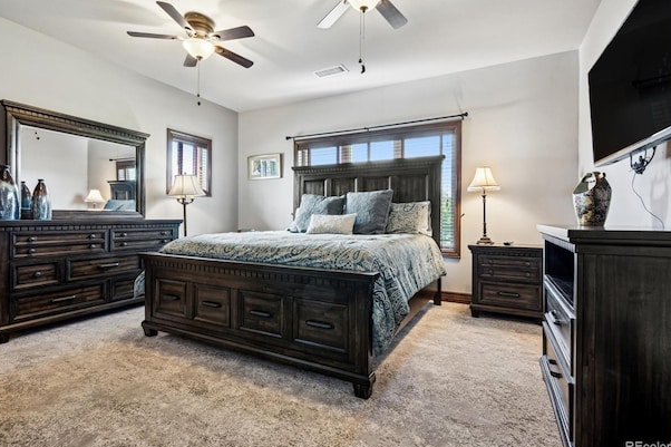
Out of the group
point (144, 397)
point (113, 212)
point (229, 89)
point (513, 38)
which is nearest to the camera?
point (144, 397)

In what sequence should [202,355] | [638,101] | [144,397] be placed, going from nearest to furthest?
[638,101] → [144,397] → [202,355]

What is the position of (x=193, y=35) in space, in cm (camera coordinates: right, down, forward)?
(-123, -164, 277)

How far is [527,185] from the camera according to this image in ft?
11.6

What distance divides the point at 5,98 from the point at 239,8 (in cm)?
233

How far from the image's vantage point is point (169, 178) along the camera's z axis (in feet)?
14.4

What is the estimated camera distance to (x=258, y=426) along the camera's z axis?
5.15 feet

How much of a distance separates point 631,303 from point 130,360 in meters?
2.81

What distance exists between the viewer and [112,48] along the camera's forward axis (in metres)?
3.37

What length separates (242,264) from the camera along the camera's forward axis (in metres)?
2.24

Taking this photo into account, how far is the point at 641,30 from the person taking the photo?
1.39 meters

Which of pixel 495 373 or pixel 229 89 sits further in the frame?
pixel 229 89

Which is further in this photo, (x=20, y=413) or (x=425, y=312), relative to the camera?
(x=425, y=312)

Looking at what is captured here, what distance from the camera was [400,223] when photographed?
3611 millimetres

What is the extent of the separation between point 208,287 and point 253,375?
741mm

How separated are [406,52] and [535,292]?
275cm

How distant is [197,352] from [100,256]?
1.72 meters

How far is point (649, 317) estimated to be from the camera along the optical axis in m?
1.01

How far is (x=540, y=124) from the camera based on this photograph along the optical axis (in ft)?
11.3

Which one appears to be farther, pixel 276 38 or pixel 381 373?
pixel 276 38

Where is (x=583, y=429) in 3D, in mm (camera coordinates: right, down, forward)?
(858, 712, 1099)

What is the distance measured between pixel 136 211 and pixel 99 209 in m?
0.40

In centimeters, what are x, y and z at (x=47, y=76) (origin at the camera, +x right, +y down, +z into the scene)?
(-287, -147, 321)
